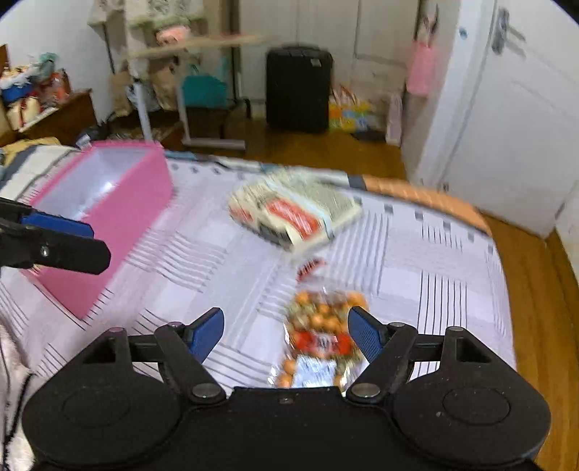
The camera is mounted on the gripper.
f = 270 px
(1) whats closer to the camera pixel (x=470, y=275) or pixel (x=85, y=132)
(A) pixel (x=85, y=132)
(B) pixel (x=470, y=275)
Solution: (B)
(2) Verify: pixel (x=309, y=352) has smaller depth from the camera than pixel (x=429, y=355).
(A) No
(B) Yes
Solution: (A)
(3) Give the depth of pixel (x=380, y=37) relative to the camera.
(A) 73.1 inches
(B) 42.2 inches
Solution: (B)
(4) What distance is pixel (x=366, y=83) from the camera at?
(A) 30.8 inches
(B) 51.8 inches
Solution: (B)
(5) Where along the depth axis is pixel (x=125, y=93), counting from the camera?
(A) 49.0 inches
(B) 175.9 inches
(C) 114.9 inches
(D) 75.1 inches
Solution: (A)
